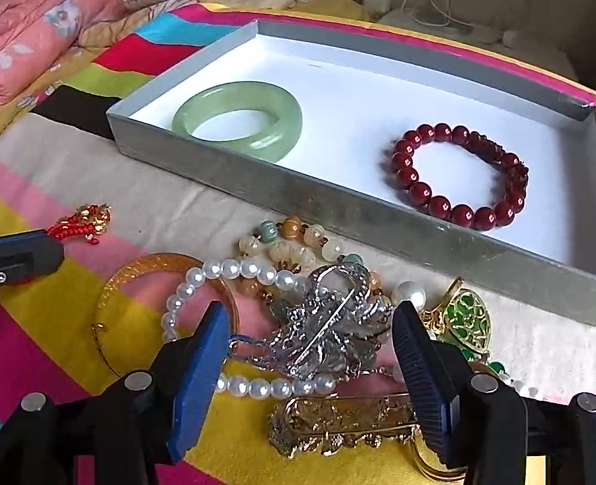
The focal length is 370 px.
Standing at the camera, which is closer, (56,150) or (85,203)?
(85,203)

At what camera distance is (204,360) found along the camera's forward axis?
87mm

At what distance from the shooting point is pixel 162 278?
0.516ft

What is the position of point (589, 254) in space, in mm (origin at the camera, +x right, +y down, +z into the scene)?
(149, 9, 147)

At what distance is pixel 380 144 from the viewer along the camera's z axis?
0.207 meters

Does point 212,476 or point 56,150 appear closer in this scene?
point 212,476

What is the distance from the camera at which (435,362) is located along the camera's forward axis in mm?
79

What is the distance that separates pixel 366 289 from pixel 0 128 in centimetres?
89.2

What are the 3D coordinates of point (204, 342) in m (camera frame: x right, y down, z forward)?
(-0.024, 0.025, 0.090)

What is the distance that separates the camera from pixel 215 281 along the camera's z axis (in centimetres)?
14.8

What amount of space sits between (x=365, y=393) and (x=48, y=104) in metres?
0.359

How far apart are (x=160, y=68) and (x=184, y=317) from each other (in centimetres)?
26.1

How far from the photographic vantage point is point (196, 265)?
15.6 cm

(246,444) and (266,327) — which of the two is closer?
(246,444)

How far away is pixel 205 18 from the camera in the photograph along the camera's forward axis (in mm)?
390

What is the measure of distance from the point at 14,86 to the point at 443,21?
3.629 ft

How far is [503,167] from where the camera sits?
18.5 centimetres
